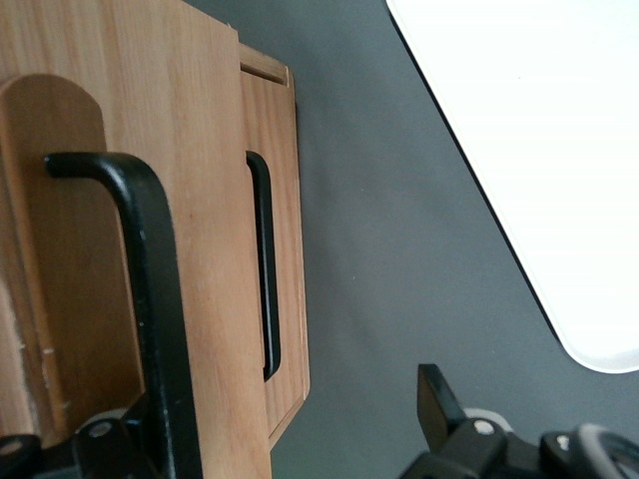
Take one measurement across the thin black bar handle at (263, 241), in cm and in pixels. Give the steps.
Physical size ≈ 15.7 cm
Edges: (257, 154), (274, 372)
Size in pixels = √((274 − 257)² + (372 − 154)²) = 219 px
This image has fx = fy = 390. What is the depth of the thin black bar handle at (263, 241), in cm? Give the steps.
Depth = focal length × physical size ÷ size in pixels = 390 × 15.7 ÷ 219 = 28.0 cm
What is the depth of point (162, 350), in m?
0.112
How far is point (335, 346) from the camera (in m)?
0.415
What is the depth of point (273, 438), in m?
0.354
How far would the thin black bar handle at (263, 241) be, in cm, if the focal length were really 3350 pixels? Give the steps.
Depth = focal length × physical size ÷ size in pixels = 3350 × 15.7 ÷ 219 = 240.2 cm
